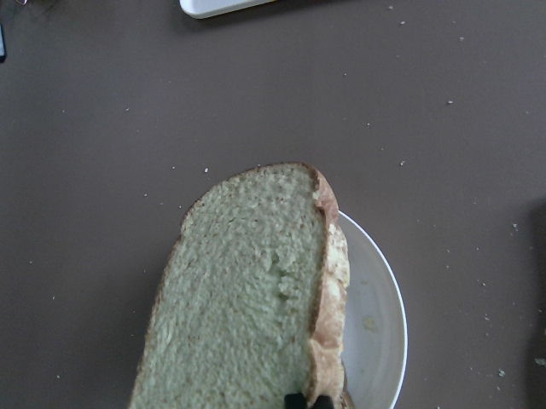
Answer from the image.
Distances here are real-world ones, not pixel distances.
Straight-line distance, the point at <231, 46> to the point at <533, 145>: 282 millimetres.
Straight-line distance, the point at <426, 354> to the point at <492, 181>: 126 millimetres.
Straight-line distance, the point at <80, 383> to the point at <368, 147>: 334 millimetres.
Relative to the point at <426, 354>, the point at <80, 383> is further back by 104 millimetres.
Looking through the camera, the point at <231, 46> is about 399 millimetres away.
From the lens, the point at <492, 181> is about 271 millimetres away.
